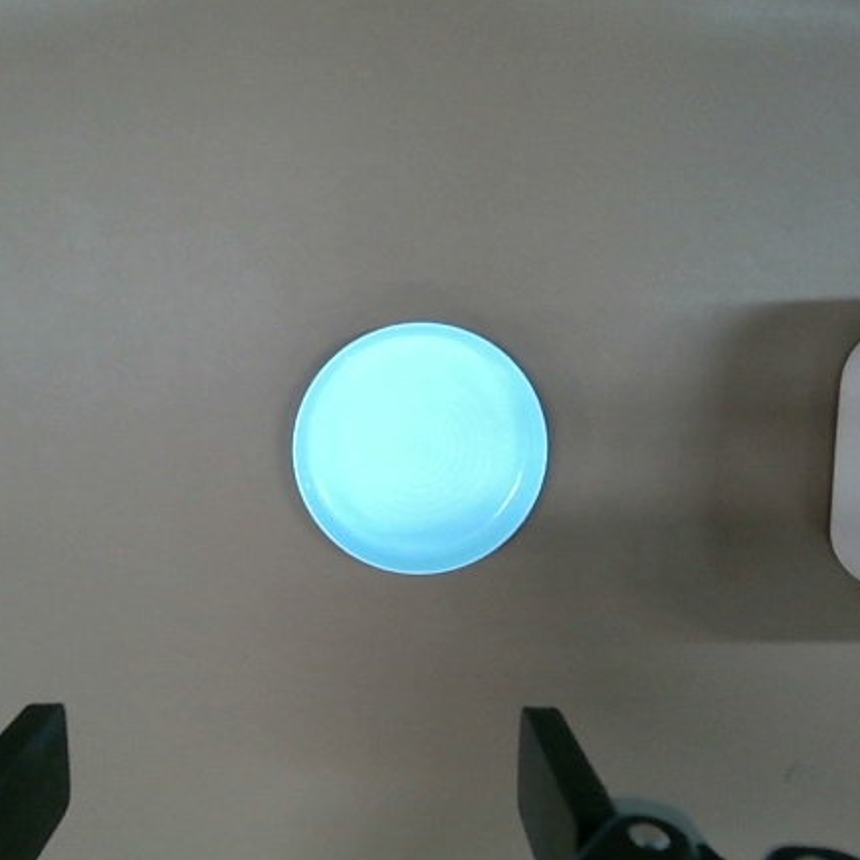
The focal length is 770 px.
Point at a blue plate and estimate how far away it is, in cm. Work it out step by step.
Position in the image: (421, 427)
Edge pixels: (294, 448), (547, 448)
Apparent size = 547 - 294 = 253 px
Real size ≈ 18.7 cm
Depth = focal length * real size / apparent size = 770 * 18.7 / 253 = 56.9 cm
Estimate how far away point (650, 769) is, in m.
0.611
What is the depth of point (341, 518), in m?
0.585
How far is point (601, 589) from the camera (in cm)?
59.2
